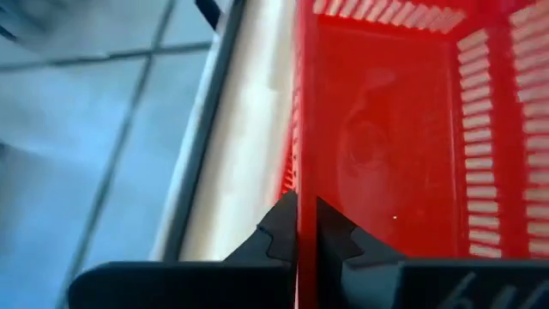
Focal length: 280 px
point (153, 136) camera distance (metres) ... 1.74
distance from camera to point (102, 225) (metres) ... 1.66
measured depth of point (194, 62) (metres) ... 1.82
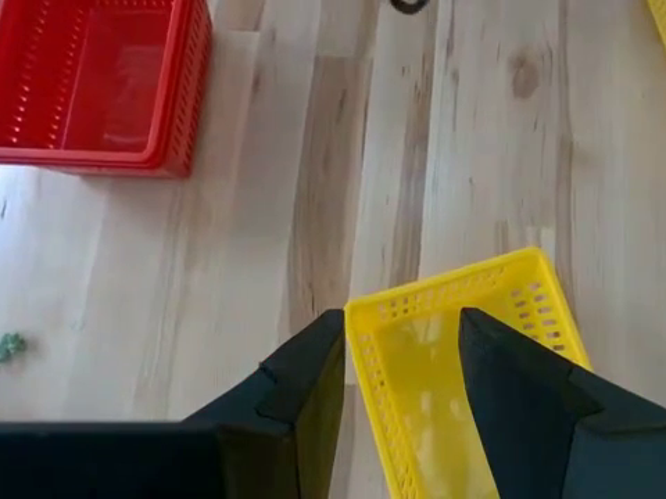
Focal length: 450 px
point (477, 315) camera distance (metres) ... 0.10
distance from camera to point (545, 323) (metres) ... 0.24
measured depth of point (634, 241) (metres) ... 0.28
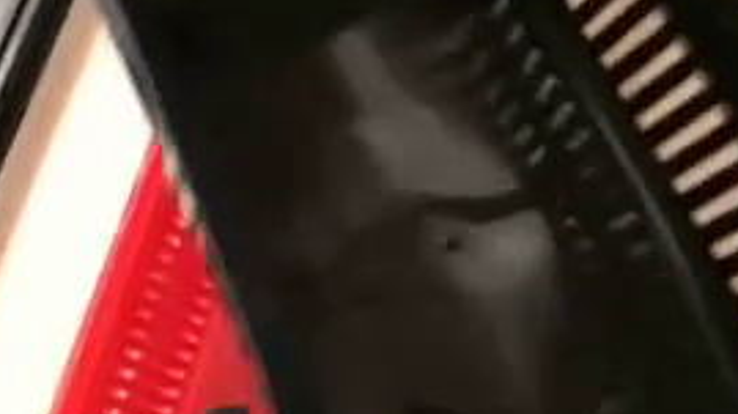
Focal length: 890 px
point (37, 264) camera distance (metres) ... 0.39
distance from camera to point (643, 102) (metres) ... 0.19
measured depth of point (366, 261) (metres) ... 0.17
